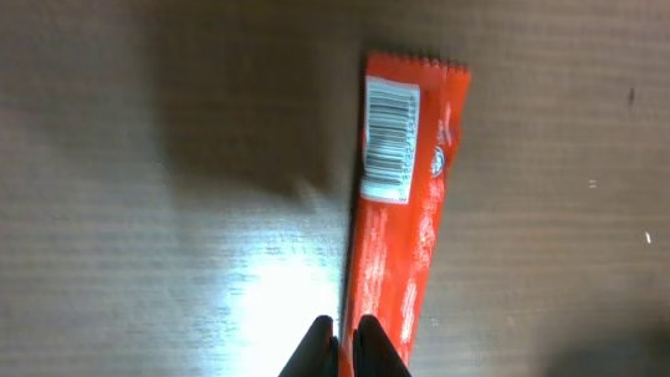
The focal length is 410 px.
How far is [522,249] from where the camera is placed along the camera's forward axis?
0.142 metres

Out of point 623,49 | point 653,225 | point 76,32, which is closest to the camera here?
point 76,32

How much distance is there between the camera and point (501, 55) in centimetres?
12.2

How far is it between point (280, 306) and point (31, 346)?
7.5 centimetres

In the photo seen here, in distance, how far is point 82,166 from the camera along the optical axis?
0.111 meters

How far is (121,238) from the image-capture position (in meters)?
0.118

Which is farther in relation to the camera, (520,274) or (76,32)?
(520,274)

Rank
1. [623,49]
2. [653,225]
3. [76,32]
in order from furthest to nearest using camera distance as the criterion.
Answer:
[653,225]
[623,49]
[76,32]

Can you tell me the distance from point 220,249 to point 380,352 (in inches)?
2.68

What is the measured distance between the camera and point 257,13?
10.8 cm

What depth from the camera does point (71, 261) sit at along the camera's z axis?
0.117 m

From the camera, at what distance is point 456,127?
121mm

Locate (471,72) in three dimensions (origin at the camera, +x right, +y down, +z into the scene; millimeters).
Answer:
(42, -35, 122)

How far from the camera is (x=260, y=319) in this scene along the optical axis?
5.21 inches

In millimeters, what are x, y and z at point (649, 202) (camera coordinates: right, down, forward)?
(117, 5, 146)

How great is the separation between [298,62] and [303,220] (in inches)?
1.84

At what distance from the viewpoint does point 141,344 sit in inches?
5.03

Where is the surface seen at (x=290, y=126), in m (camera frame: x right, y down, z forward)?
(-0.013, -0.018, 0.117)

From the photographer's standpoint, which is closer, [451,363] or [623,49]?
[623,49]

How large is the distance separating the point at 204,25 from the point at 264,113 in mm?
27

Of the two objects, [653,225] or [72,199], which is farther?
[653,225]

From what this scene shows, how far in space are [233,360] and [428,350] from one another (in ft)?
0.229

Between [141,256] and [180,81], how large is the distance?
53mm
